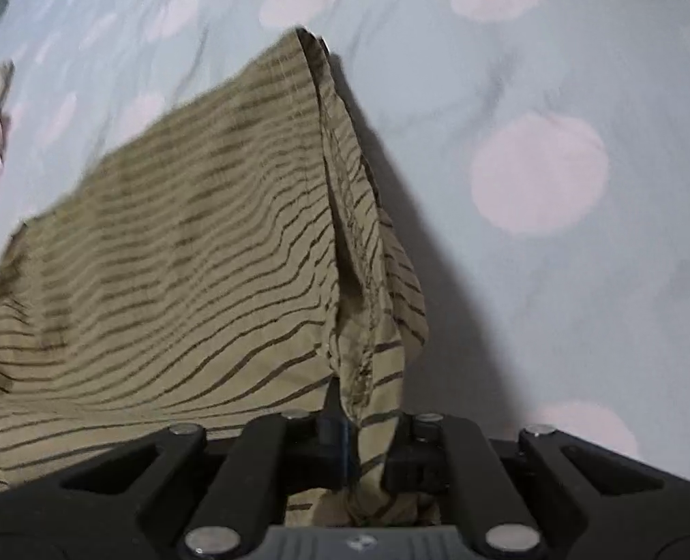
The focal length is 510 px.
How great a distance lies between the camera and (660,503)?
0.057 m

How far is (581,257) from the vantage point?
211 millimetres

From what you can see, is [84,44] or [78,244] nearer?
[78,244]

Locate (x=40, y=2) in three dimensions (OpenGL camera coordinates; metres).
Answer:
(-0.654, 0.582, -0.822)

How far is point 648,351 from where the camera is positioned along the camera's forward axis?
7.27 inches

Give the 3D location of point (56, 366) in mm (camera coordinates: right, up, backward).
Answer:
(-176, -53, -273)

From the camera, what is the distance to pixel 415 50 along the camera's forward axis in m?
0.293

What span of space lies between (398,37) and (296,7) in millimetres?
112

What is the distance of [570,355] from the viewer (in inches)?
7.89

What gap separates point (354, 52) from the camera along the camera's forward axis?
31.5 cm

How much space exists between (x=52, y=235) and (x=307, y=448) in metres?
0.342

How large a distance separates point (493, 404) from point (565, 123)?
143mm

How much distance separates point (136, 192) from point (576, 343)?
0.947ft

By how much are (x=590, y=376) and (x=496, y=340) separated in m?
0.045

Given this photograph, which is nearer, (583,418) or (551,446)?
(551,446)

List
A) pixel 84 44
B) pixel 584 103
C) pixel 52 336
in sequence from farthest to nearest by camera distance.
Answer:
1. pixel 84 44
2. pixel 52 336
3. pixel 584 103

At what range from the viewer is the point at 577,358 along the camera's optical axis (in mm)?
199

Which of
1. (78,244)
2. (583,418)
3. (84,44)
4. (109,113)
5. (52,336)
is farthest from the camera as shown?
(84,44)

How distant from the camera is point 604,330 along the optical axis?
0.645 ft

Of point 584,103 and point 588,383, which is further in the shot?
point 584,103

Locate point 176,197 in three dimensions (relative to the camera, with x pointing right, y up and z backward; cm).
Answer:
(-10.7, 5.2, -31.0)

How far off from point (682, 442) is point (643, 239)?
0.091 m

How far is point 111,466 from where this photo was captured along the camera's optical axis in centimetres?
7.6
